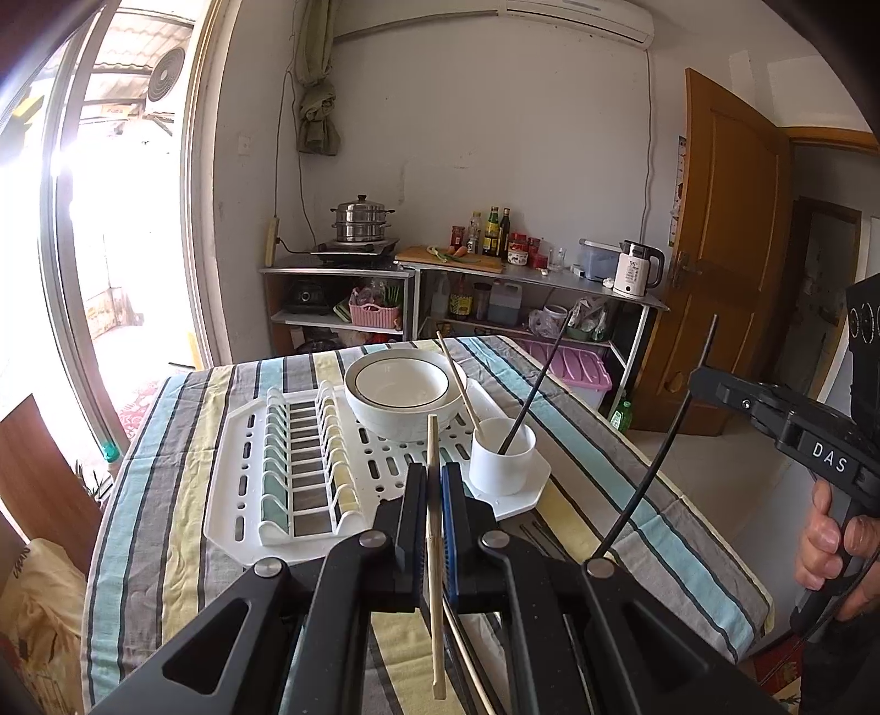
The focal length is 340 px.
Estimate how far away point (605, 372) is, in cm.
147.9
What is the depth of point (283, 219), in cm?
139.7
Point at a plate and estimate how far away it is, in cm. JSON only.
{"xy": [395, 380], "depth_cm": 45.6}
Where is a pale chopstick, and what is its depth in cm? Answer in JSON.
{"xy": [438, 631], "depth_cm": 9.4}
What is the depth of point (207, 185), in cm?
90.9
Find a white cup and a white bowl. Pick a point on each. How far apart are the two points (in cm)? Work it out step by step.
White cup: pixel (499, 475), depth ~ 34.0 cm
White bowl: pixel (392, 423), depth ~ 37.4 cm
Offset in the image plane ~ 12.6 cm
Depth offset = 37.4 - 34.0 = 3.4 cm
Straight-line distance = sqrt(offset in the image plane**2 + depth offset**2) = sqrt(12.6**2 + 3.4**2) = 13.1 cm
